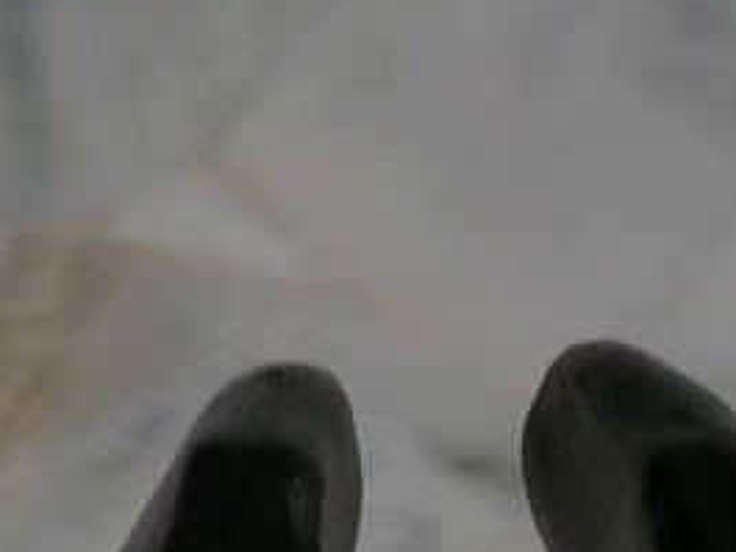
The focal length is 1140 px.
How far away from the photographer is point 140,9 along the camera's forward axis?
33.84 inches

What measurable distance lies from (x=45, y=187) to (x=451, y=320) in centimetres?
32.2

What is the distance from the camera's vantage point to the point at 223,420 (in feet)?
0.266

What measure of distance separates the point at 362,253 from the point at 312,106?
0.115m

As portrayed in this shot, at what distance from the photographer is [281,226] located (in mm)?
812

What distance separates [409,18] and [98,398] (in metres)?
0.355

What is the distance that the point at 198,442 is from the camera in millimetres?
77

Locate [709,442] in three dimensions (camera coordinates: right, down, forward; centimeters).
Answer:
(2.2, 1.1, 7.3)

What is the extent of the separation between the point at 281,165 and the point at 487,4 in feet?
0.612

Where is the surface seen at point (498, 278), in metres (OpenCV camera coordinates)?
(0.091, 0.003, 0.786)

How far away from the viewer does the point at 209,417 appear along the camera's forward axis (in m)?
0.086

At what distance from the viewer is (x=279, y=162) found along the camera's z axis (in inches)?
32.25

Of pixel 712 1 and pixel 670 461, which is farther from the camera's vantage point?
pixel 712 1

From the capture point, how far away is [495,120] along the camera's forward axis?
2.633 feet

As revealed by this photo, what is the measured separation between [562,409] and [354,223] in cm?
71.7

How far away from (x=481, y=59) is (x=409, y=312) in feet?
0.615

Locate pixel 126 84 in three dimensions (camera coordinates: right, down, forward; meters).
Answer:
(-0.181, -0.143, 0.852)

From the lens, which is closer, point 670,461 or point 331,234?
point 670,461

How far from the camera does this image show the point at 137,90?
2.784 feet

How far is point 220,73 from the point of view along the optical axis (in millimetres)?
838
